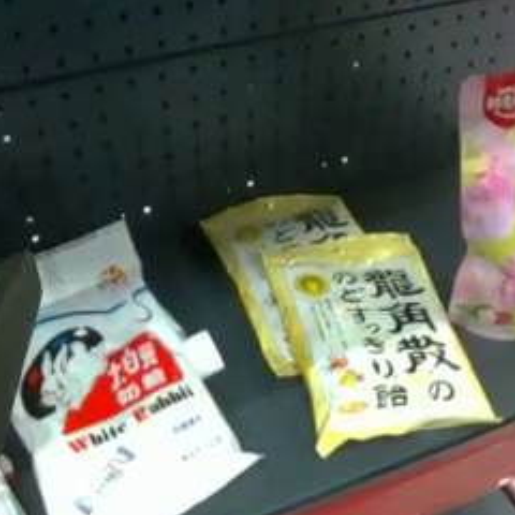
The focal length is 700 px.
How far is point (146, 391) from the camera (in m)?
0.47
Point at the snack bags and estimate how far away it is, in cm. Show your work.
Pixel: (370, 331)
Edge pixels: (296, 360), (447, 316)
Span in pixels = sqrt((447 - 296)^2 + (360 - 316)^2) = 157 px
True span ≈ 12.4 cm
Distance = focal length * true span / span in pixels = 700 * 12.4 / 157 = 55.3 cm
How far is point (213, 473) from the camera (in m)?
0.46
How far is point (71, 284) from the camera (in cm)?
51.5
